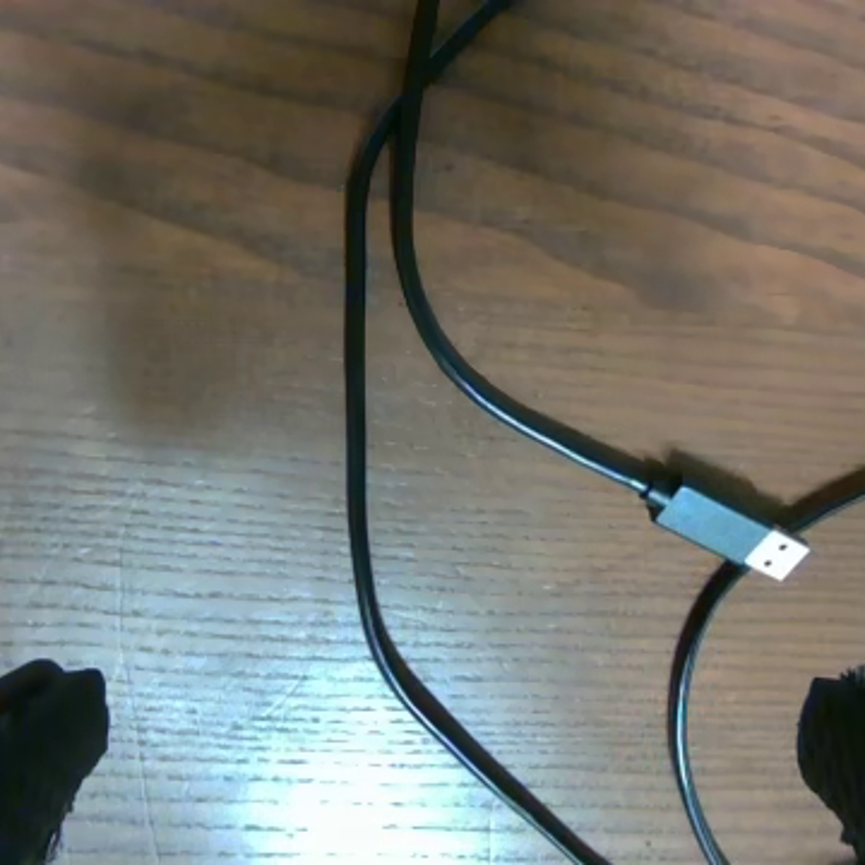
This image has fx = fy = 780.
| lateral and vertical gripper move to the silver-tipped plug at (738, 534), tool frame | Right by 7.2 centimeters, down by 3.7 centimeters. |
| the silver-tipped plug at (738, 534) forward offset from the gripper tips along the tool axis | 9.5 centimeters. |
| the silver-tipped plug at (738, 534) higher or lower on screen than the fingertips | Higher. |
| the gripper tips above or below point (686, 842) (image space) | Above. |
